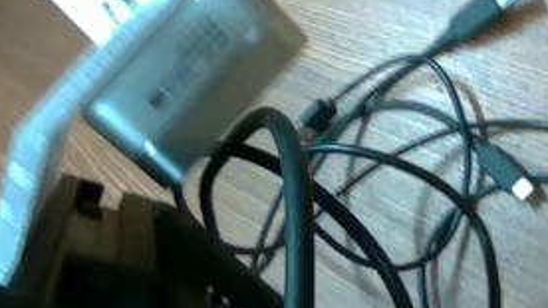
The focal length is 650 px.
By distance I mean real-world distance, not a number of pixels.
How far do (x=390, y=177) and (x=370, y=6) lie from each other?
4.09 inches

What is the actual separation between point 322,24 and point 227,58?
27.2cm

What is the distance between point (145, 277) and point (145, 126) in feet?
0.10

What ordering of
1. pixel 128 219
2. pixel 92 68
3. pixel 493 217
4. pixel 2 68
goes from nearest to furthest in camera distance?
pixel 92 68
pixel 128 219
pixel 493 217
pixel 2 68

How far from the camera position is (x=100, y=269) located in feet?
0.42

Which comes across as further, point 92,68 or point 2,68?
point 2,68

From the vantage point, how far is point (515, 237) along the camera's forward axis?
0.916 feet

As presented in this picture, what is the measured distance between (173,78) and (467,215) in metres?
0.21

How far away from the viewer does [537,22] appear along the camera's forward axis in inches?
11.88

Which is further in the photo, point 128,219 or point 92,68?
point 128,219

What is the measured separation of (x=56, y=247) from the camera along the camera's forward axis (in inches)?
5.23

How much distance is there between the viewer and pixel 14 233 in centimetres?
12.5

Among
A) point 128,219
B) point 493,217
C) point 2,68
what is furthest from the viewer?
point 2,68

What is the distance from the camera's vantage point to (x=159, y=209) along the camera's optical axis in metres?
0.18

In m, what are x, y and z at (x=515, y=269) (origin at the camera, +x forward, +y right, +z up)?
(0.275, 0.106, -0.050)

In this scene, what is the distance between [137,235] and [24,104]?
1.666 ft

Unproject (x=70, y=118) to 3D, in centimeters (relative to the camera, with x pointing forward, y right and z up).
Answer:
(12.3, -3.8, 0.7)

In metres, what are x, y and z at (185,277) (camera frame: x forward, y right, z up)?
(0.178, -0.024, -0.034)

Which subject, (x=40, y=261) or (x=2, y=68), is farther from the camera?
(x=2, y=68)

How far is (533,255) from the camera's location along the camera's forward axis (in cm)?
27.2

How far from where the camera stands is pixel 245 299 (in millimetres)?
182

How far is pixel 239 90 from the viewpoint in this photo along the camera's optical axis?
0.13 metres

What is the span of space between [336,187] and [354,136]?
30mm
